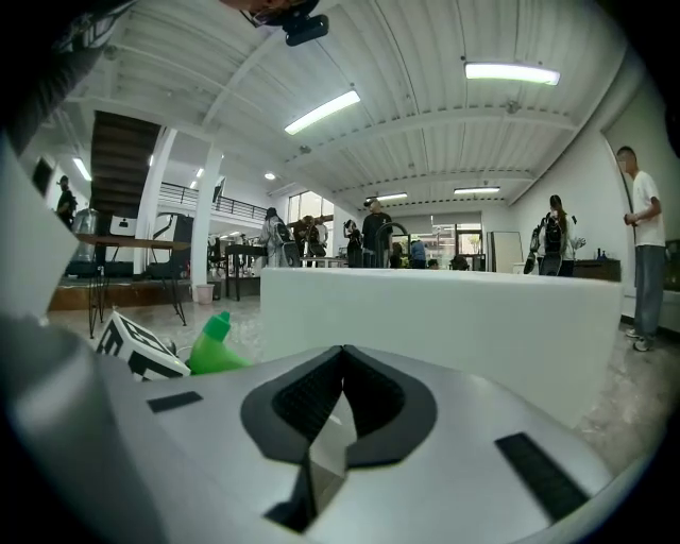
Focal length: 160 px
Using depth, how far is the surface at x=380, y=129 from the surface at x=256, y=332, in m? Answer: Estimated: 3.290 m.
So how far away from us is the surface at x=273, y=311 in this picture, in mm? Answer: About 360 mm.
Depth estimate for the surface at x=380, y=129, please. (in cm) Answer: The camera is 211.9 cm from the surface at x=380, y=129.
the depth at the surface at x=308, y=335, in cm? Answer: I'd say 30.1 cm.
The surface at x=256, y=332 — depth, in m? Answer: Estimated at 1.277 m.
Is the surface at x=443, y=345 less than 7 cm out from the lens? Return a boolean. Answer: False
